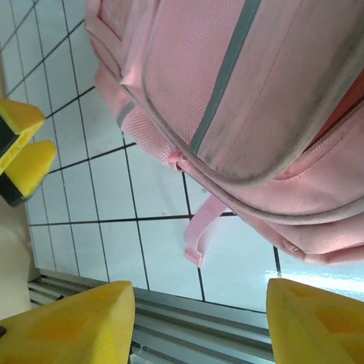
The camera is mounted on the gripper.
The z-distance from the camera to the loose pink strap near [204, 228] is 324 mm.
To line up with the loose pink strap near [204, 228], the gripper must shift right.
